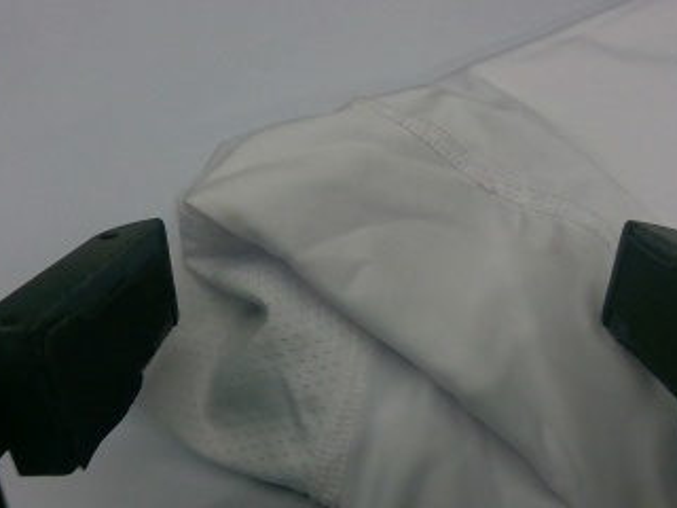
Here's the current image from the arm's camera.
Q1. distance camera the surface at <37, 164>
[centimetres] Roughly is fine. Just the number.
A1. 13

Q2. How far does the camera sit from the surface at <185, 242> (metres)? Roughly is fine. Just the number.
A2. 0.09

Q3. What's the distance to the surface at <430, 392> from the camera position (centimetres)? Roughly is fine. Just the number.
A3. 9

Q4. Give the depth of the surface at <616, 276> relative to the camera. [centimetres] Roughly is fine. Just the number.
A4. 8

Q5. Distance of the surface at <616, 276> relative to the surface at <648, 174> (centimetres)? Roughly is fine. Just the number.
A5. 6

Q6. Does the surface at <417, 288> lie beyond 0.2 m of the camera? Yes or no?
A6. no

